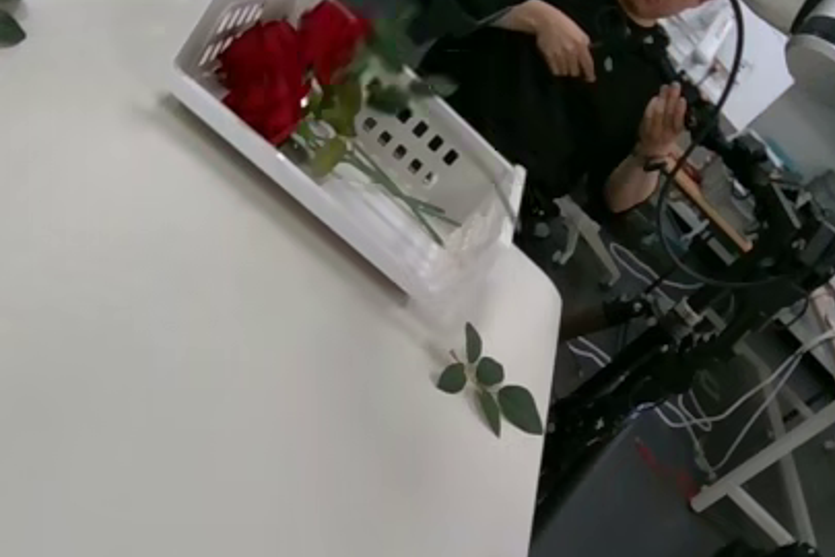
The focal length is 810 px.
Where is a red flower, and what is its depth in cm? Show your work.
Location: (330, 40)
Edge pixels: (310, 67), (347, 10)
Apparent size = √((347 - 310)² + (67 - 10)²) = 68 px
True size ≈ 7.2 cm
Distance = focal length × true size / apparent size = 810 × 7.2 / 68 = 85.8 cm
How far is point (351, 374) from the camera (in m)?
0.689
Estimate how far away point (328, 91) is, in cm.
86.1
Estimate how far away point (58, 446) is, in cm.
45.1
